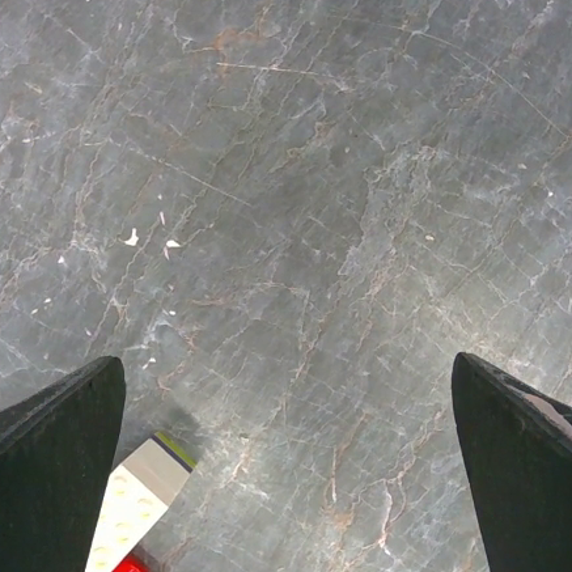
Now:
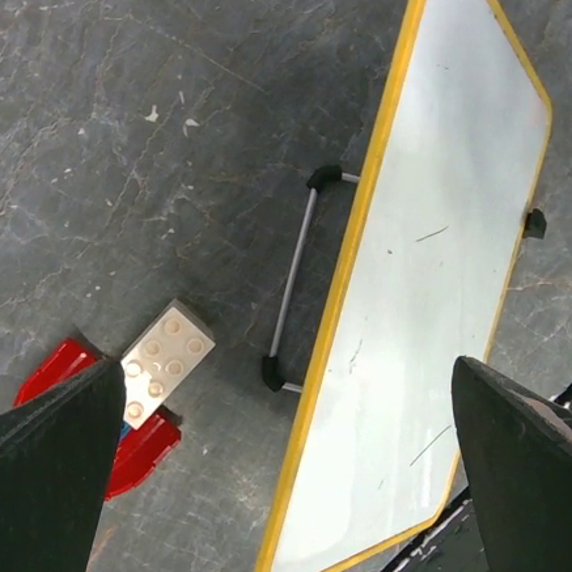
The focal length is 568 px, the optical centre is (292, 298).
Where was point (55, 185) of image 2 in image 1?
[35, 316]
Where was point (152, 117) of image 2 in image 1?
[132, 240]
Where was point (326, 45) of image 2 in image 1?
[318, 150]
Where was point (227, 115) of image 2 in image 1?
[210, 234]
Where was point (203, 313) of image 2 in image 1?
[187, 449]
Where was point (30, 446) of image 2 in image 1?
on the gripper
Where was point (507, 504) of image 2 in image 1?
on the gripper
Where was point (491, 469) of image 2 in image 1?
on the gripper
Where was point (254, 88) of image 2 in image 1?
[239, 202]
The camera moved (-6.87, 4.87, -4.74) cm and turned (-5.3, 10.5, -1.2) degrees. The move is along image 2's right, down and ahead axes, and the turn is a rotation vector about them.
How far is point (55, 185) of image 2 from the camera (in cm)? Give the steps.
In image 1: (35, 316)
Lens distortion: small
Without the rotation = (35, 316) rotated by (5.3, -10.5, 1.2) degrees = (-104, 255)
Shift in x = -104 - 55 = -159 px
Pixels from centre = -104 - 292 = -396 px
Depth = (focal length * move right - pixels from centre * move ahead) / shift = (568 * (-6.87) - (-396) * (-4.74)) / (-159) = (-3902.16 - 1877.04) / (-159) = -5779.2 / (-159) = 36.3 cm
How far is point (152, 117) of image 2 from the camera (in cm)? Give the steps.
In image 1: (132, 240)
Lens distortion: small
Without the rotation = (132, 240) rotated by (5.3, -10.5, 1.2) degrees = (11, 175)
Shift in x = 11 - 152 = -141 px
Pixels from centre = 11 - 292 = -281 px
Depth = (focal length * move right - pixels from centre * move ahead) / shift = (568 * (-6.87) - (-281) * (-4.74)) / (-141) = (-3902.16 - 1331.94) / (-141) = -5234.1 / (-141) = 37.1 cm
